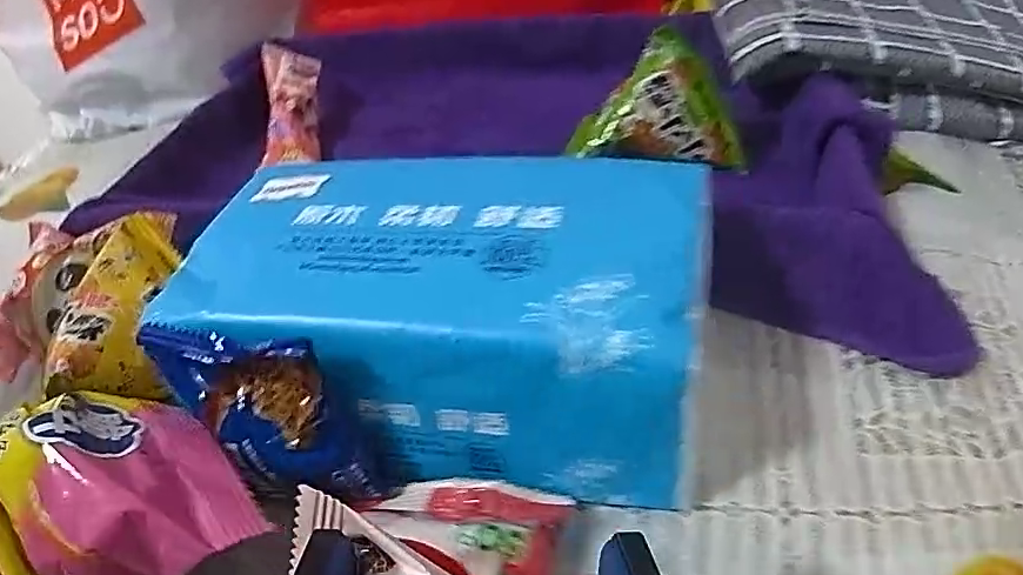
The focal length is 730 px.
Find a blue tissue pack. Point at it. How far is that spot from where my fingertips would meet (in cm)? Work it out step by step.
Where the fingertips would meet: pixel (486, 566), depth ≈ 12.9 cm
Blue tissue pack: pixel (506, 315), depth ≈ 16.6 cm
Forward = object depth − fingertip depth = 16.6 − 12.9 = 3.7 cm
Right of the fingertips ≈ 0.5 cm
Down from the fingertips ≈ -4.8 cm
Distance = √(forward² + right² + down²) = √(3.7² + 0.5² + (-4.8)²) = 6.1 cm
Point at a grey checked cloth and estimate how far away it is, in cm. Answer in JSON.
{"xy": [982, 13], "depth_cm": 30.2}
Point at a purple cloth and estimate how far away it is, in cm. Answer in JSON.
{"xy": [806, 247], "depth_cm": 21.4}
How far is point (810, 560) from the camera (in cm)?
16.8
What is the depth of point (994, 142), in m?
0.29
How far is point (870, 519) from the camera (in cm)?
17.2
